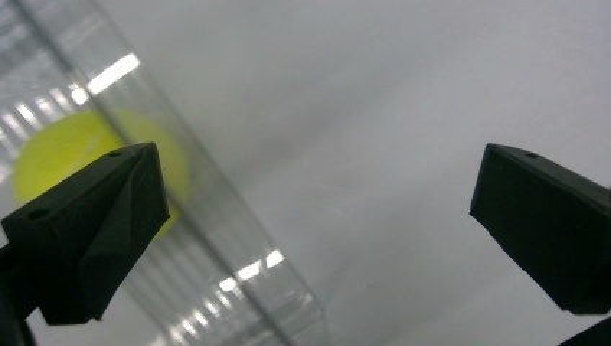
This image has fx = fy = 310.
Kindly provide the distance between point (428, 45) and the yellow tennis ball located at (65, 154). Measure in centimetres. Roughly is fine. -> Roughly 19 cm.
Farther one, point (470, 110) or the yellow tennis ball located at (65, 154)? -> Point (470, 110) is the more distant one.
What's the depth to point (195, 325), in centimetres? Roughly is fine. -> Point (195, 325) sits about 20 cm away.
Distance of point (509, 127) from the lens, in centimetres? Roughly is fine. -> Somewhere near 19 cm.
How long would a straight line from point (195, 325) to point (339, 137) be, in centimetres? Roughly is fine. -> Around 15 cm, point to point.
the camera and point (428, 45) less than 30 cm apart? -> Yes.
